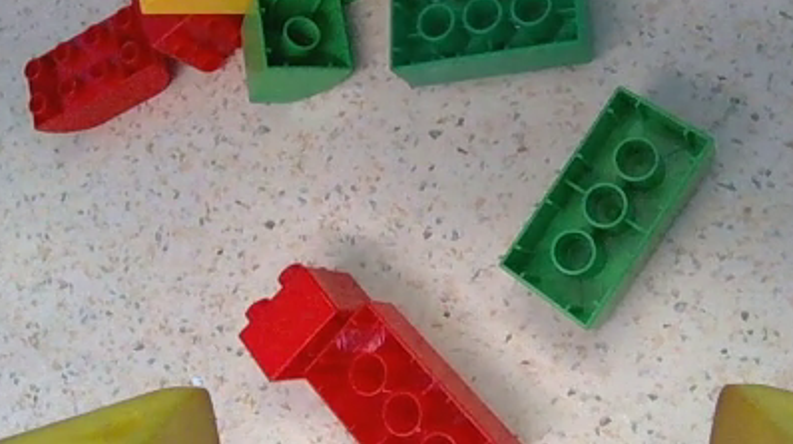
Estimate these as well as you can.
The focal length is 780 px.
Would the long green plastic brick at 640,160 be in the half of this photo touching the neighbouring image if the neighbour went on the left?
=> No.
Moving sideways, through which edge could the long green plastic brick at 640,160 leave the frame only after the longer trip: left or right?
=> Left.
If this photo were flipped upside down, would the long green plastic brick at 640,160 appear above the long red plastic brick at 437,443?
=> No.
